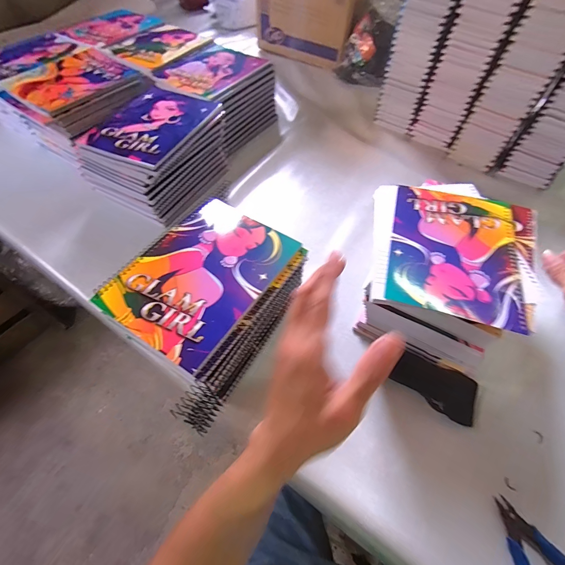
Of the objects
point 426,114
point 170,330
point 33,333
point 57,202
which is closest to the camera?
point 170,330

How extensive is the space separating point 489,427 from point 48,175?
0.81 m

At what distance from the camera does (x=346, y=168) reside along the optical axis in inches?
25.06

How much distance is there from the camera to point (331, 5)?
748 mm

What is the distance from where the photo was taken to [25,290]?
110.1 centimetres

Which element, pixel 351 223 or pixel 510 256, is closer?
pixel 510 256

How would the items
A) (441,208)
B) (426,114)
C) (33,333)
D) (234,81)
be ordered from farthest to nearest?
1. (33,333)
2. (426,114)
3. (234,81)
4. (441,208)

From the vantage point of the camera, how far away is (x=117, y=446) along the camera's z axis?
40.39 inches

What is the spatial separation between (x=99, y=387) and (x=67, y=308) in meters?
0.35

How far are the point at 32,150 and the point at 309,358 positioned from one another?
0.75 m

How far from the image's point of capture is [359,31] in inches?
29.80

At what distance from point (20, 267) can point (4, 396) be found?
0.48m

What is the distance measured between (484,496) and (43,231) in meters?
0.72

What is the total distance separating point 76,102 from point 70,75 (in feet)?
0.32

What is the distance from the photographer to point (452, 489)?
0.33 meters

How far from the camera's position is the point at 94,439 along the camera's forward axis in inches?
41.19

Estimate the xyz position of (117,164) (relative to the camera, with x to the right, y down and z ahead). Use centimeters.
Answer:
(-25.6, -18.4, 47.4)

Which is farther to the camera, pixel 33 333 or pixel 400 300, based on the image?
pixel 33 333

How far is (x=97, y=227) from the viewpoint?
1.854 feet

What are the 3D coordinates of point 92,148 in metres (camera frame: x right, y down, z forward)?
(-0.294, -0.207, 0.472)

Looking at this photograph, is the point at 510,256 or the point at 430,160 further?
the point at 430,160

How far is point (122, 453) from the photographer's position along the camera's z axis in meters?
1.01

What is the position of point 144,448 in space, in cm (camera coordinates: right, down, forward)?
(-46.3, 55.6, 102.2)
